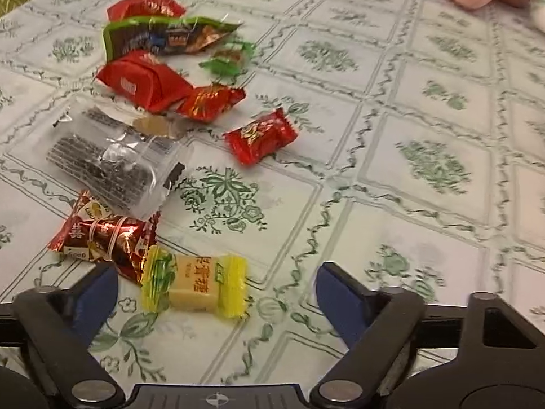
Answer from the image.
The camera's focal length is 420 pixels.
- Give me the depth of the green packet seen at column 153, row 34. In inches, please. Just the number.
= 12.3
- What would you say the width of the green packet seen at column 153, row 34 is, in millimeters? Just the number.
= 29
